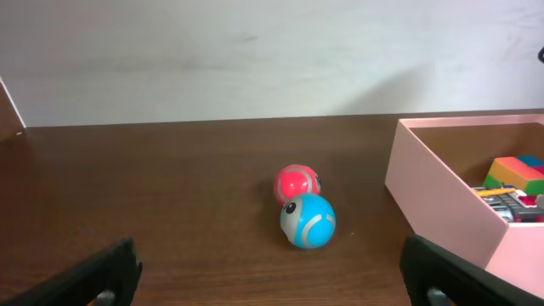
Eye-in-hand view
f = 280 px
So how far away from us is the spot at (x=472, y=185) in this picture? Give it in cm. 38.8
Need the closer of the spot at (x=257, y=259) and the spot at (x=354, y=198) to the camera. spot at (x=257, y=259)
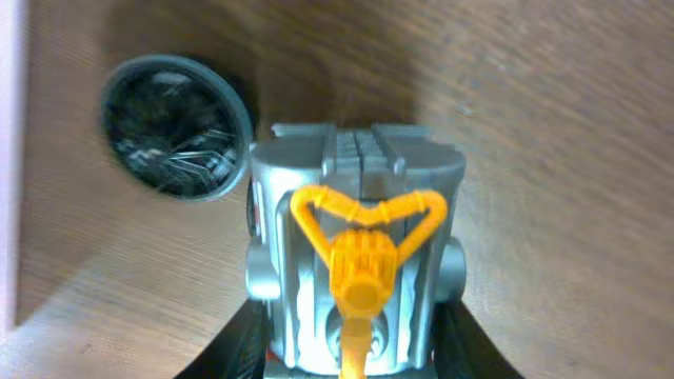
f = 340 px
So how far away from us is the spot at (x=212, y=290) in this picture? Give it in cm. 17.9
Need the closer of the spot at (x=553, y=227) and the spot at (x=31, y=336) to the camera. spot at (x=553, y=227)
